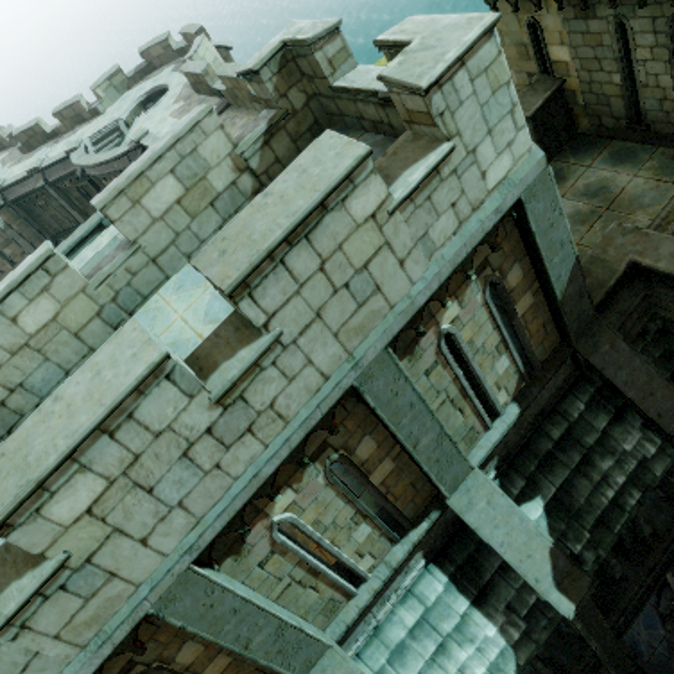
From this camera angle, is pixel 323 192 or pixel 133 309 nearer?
pixel 323 192

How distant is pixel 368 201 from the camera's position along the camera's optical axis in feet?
19.2

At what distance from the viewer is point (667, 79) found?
418 inches

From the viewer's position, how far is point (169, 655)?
7.20 meters

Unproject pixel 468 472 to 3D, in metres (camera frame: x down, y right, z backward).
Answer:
(1.94, 1.93, -9.20)

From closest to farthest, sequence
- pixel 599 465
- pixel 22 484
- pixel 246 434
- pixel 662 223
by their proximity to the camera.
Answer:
pixel 22 484
pixel 246 434
pixel 599 465
pixel 662 223

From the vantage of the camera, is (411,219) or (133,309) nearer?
(411,219)

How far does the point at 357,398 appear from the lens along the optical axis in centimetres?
728

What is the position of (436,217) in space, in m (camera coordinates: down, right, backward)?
(-1.41, 1.13, -6.60)

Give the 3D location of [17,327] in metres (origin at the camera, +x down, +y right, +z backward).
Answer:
(-0.15, -4.37, -7.55)

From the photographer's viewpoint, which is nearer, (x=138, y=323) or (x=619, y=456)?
(x=138, y=323)

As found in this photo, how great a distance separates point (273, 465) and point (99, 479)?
192cm

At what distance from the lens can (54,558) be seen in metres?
5.39

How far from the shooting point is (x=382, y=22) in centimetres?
7106

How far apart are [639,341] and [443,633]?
5759mm

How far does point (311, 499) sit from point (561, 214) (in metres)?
5.07

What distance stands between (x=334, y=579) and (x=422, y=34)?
7.18 metres

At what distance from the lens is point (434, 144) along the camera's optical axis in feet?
20.6

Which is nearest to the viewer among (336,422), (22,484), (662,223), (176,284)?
(22,484)

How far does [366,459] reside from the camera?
7979 millimetres

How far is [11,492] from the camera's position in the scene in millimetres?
4895

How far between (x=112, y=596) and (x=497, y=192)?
6.17 m

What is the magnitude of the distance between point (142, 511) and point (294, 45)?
649 cm
